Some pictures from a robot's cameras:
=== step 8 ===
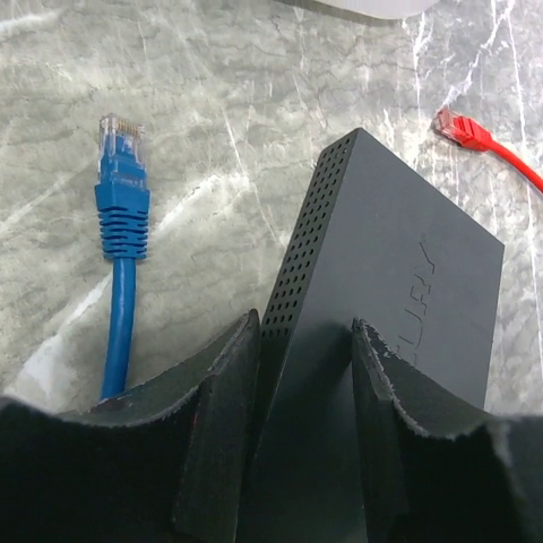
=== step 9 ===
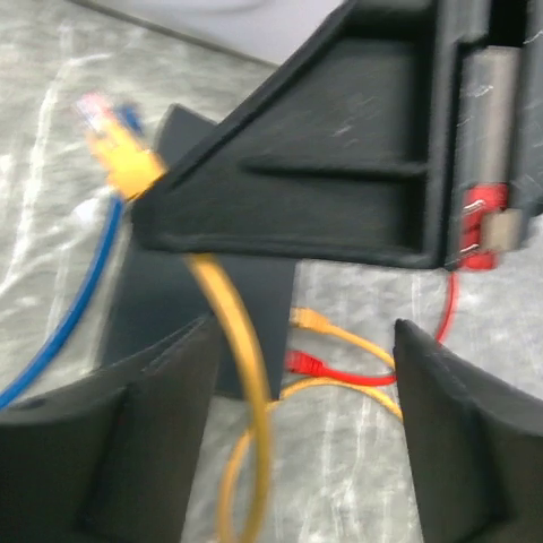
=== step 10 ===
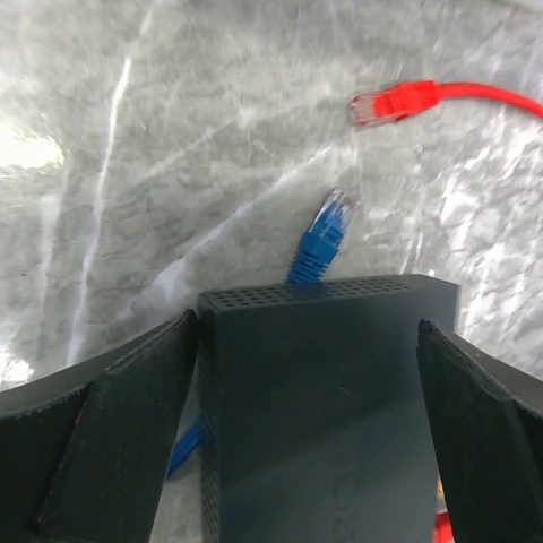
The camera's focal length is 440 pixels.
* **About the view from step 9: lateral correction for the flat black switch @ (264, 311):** Left
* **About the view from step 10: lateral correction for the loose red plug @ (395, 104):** 0.035 m right
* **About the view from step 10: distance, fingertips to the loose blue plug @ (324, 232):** 0.043 m
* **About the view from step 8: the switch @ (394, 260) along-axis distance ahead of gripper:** 0.032 m
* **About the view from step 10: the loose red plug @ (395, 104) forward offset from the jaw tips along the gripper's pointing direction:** 0.095 m
